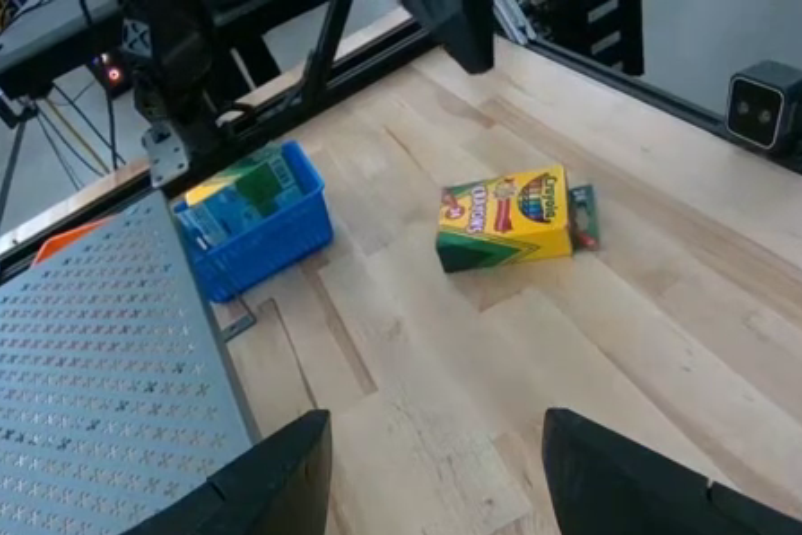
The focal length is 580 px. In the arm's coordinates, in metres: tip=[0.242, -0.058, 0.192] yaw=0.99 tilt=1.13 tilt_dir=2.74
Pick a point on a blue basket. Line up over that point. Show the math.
Blue basket: at (268, 248)
Going straight down, the gripper lands: below the picture
Error right in the picture ≈ -0.186 m
Error up in the picture ≈ 0.330 m
Picture right, in the arm's axes = (cos(yaw), sin(yaw)) = (cos(0.99), sin(0.99)) = (0.549, 0.836)
Picture up, in the arm's axes = (-sin(yaw), cos(yaw)) = (-0.836, 0.549)
Move = error right × picture right + error up × picture up = -0.186 × (0.549, 0.836) + 0.330 × (-0.836, 0.549) = (-0.378, 0.026) m
Goal = tip + move = (0.242, -0.058) + (-0.378, 0.026) = (-0.136, -0.032) m
Length of the move = √((-0.378)² + 0.026²) = 0.379 m
Lined up already (within 0.02 m)? 0.379 ≥ 0.02, so no
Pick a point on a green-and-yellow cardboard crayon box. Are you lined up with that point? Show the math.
Green-and-yellow cardboard crayon box: at (503, 214)
Going straight down, the gripper lands: below the picture
Error right in the picture ≈ 0.012 m
Error up in the picture ≈ 0.289 m
Picture right, in the arm's axes = (cos(yaw), sin(yaw)) = (cos(0.99), sin(0.99)) = (0.549, 0.836)
Picture up, in the arm's axes = (-sin(yaw), cos(yaw)) = (-0.836, 0.549)
Move = error right × picture right + error up × picture up = 0.012 × (0.549, 0.836) + 0.289 × (-0.836, 0.549) = (-0.235, 0.169) m
Goal = tip + move = (0.242, -0.058) + (-0.235, 0.169) = (0.007, 0.111) m
Length of the move = √((-0.235)² + 0.169²) = 0.289 m
Lined up (within 0.02 m)? 0.289 ≥ 0.02, so no
